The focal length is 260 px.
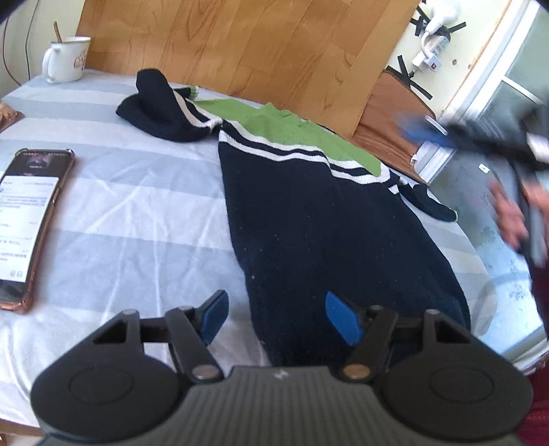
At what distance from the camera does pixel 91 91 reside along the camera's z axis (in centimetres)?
28.6

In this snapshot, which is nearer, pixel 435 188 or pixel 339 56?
pixel 339 56

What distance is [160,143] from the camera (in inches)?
10.33

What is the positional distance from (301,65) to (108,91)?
43.3 centimetres

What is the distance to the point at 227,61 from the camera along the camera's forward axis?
470 mm

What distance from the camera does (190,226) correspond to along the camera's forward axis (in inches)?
8.10

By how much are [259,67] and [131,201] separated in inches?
18.98

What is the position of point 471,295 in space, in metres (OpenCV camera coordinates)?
(0.362, 0.113, 0.376)

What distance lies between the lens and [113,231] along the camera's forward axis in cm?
16.5

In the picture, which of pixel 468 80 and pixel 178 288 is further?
pixel 468 80

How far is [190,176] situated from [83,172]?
11.3 centimetres

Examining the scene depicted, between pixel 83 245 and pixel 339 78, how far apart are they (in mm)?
656

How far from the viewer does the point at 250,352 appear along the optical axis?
158 mm

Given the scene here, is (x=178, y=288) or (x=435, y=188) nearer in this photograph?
(x=178, y=288)

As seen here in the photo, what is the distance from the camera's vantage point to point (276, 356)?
15.2 centimetres

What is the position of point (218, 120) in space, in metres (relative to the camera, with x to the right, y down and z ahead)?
(-0.089, -0.166, 0.336)

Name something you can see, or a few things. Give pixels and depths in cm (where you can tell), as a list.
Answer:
- white mug [65,60]
- blue-and-white striped tablecloth [137,213]: 18.7 cm
- small navy sweater [319,220]: 27.9 cm
- phone [29,220]
- wooden board [247,48]: 45.8 cm

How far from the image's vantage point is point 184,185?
0.234 meters
